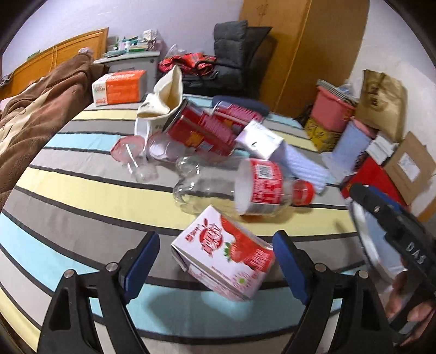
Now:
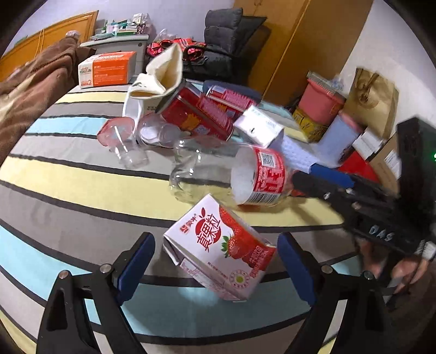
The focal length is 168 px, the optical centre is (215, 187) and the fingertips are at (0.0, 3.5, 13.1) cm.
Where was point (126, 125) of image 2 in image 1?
[137, 143]
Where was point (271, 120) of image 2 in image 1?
[272, 133]
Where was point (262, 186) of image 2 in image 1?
[259, 197]
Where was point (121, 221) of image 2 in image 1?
[131, 228]
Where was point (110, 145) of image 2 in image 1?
[123, 160]
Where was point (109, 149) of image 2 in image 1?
[122, 164]
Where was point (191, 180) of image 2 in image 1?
[197, 193]
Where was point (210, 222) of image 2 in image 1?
[212, 231]
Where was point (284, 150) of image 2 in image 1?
[290, 161]
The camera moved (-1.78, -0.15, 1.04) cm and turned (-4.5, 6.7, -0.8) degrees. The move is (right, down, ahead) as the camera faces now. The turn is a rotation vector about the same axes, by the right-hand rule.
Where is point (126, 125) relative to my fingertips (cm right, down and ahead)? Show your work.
Match in image 1: (137, 143)
Lens distortion: too large to triangulate
Estimated depth ≈ 15.2 cm
Right of the camera ≈ -9.4 cm
Down from the camera ≈ -6.6 cm
From the fingertips = (right, down, depth) - fingertips = (-9.4, -6.6, 15.2) - (0.0, 3.5, 13.1) = (-9.4, -10.1, 2.1) cm
Between the fingers? no
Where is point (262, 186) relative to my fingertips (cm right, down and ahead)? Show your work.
Match in image 1: (259, 197)
Lens distortion: small
With the camera's turn undone = (259, 197) rotated by (4.5, -6.7, 0.8) degrees = (238, 184)
Disparity in x = 238 - 262 = -24 px
Pixels from centre = 238 - 215 = 23 px
Depth = (focal length × move right - pixels from centre × move ahead) / disparity = (168 × (-1.78) - 23 × 1.04) / (-24) = (-299.04 - 23.92) / (-24) = -322.96 / (-24) = 13.5 cm
Right of the camera = (x - centre x) × depth / focal length = (262 - 215) × 13.5 / 168 = 3.8 cm
Down from the camera = (y - centre y) × depth / focal length = (186 - 187) × 13.5 / 168 = -0.1 cm
From the fingertips = (right, down, depth) - fingertips = (3.8, -0.1, 13.5) - (0.0, 3.5, 13.1) = (3.8, -3.6, 0.4) cm
Between the fingers? no
